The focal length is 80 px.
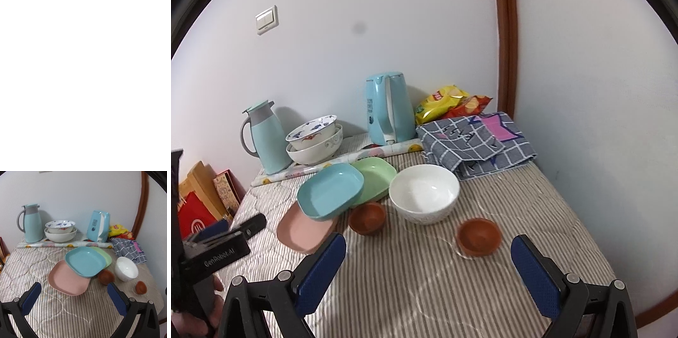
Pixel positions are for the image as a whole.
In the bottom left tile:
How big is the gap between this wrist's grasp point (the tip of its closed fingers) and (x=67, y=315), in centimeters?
15.1

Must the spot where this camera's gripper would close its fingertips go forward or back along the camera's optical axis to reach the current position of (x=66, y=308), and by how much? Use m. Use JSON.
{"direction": "forward", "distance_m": 0.072}

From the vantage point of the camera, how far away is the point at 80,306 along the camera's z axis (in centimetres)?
21.2

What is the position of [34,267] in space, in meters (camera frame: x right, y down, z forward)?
(-0.214, 0.054, 0.293)

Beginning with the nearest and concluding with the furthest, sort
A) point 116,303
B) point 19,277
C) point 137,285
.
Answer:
1. point 116,303
2. point 19,277
3. point 137,285

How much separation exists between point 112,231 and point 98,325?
0.555m

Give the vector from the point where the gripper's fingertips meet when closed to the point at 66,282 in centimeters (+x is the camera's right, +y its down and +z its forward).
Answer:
(-4.4, 5.6, 14.3)

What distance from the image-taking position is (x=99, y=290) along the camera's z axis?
0.267 metres

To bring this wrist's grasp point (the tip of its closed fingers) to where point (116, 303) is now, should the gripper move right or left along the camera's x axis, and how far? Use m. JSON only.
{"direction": "right", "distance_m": 0.058}

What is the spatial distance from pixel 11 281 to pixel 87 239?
0.503 metres

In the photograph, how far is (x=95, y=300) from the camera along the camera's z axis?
235 millimetres

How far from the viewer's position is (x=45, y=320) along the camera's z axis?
151 millimetres

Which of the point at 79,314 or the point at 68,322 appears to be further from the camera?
the point at 79,314

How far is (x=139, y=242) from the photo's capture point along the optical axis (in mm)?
623

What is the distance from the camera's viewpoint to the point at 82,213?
0.513 meters

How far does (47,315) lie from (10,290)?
181mm

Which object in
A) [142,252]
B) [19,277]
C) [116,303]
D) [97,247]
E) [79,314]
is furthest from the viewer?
[142,252]

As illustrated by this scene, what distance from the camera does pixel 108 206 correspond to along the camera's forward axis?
0.503 meters

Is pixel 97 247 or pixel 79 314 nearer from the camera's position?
pixel 79 314

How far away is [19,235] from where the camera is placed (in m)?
0.476

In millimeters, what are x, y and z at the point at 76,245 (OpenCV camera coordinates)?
(-39, -47, 433)

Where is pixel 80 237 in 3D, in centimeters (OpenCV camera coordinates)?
(-1.6, -11.7, 54.1)

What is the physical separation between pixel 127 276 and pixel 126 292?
0.076m

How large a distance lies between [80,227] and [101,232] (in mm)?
205

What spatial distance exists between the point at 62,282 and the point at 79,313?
0.126m

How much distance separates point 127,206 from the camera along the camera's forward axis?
1.674ft

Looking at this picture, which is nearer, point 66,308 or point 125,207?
point 66,308
